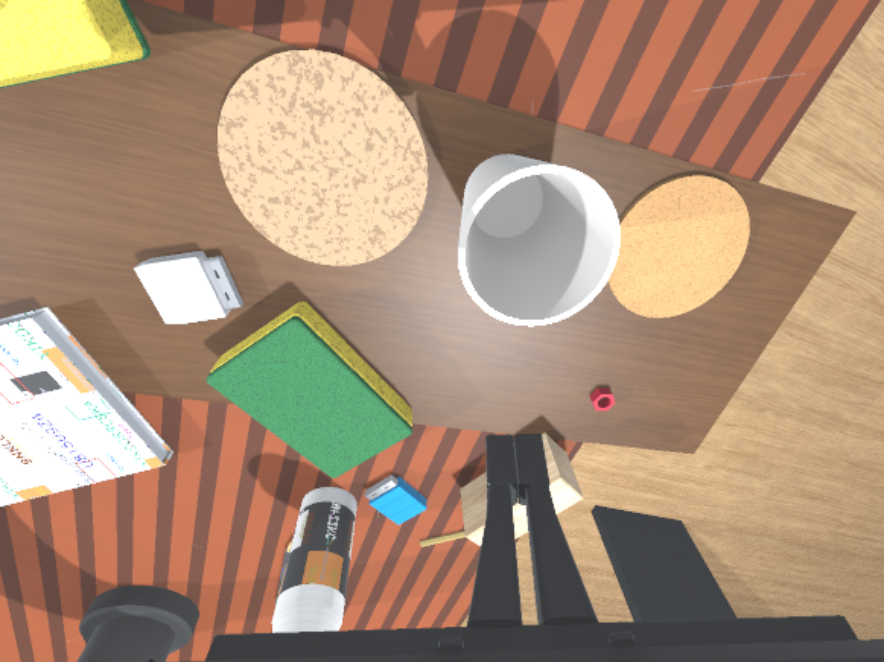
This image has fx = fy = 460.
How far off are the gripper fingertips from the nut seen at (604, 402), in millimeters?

~228 millimeters

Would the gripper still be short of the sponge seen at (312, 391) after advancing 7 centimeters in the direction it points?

Yes

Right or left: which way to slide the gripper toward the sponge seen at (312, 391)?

Left

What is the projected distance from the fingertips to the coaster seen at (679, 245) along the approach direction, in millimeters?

~174 millimeters

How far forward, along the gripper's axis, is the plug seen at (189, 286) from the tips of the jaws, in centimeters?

~14 centimeters

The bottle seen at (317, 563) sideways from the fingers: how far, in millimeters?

Left by 125 millimeters

